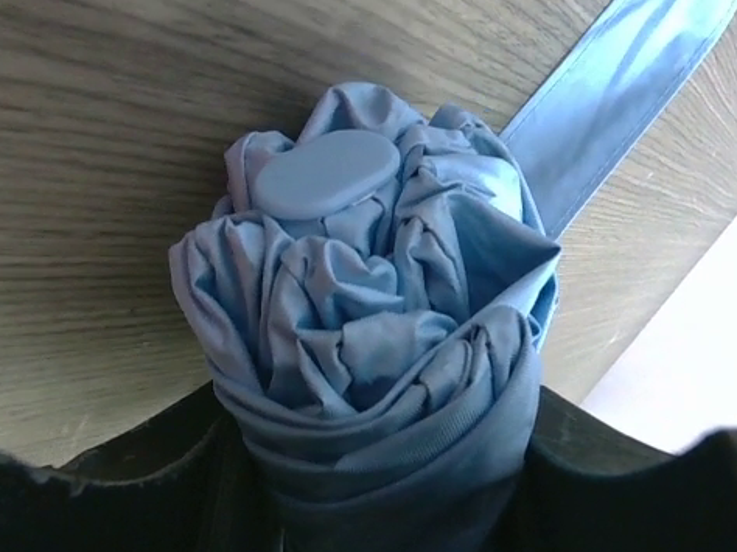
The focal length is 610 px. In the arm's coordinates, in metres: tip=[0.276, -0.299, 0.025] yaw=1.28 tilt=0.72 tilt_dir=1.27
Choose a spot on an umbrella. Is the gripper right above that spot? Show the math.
Umbrella: pixel (370, 308)
Where the gripper would land: (330, 297)
Error right in the image ≈ -0.022 m (measured in the arm's xy plane; from this camera angle, the point appears right of the landing spot)
Error up in the image ≈ 0.060 m
Image right, in the arm's axes = (cos(yaw), sin(yaw)) = (cos(1.28), sin(1.28)) = (0.287, 0.958)
Image up, in the arm's axes = (-sin(yaw), cos(yaw)) = (-0.958, 0.287)
Move = error right * image right + error up * image up = -0.022 * (0.287, 0.958) + 0.060 * (-0.958, 0.287) = (-0.064, -0.004) m
Goal = tip + move = (0.276, -0.299) + (-0.064, -0.004) = (0.212, -0.303) m
Distance to move = sqrt((-0.064)^2 + (-0.004)^2) = 0.064 m
Lined up (within 0.02 m)? 0.064 >= 0.02, so no
